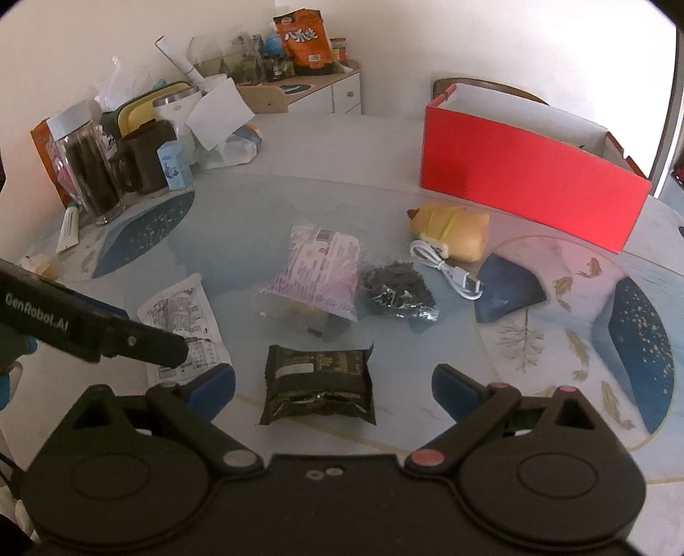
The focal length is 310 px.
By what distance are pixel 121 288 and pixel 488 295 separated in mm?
373

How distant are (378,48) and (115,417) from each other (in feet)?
4.37

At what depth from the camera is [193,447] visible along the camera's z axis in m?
0.06

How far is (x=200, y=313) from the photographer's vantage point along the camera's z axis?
255 mm

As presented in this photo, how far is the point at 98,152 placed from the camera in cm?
33.9

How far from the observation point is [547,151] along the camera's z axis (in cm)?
25.8

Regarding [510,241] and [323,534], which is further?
[510,241]

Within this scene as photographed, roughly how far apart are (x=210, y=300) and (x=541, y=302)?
30.2cm

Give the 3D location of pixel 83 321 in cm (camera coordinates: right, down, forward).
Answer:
(-12.0, 1.5, 11.3)

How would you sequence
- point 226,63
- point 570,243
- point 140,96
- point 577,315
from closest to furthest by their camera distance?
1. point 577,315
2. point 570,243
3. point 140,96
4. point 226,63

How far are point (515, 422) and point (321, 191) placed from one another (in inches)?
14.52

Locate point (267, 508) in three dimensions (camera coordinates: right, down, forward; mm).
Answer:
(-11, 36, 42)

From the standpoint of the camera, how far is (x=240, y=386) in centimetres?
21.3

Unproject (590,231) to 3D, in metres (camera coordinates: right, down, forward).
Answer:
(0.303, -0.071, 0.286)

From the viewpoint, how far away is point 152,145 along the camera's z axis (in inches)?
15.17

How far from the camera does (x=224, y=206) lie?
1.262 ft

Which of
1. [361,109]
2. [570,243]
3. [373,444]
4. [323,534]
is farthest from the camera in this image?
[361,109]

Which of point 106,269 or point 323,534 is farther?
point 106,269

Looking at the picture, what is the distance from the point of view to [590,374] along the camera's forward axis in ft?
0.62

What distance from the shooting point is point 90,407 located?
0.204 ft

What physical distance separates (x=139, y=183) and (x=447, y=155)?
17.89 inches

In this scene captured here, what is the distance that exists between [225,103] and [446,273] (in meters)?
0.43

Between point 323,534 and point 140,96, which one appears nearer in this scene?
point 323,534
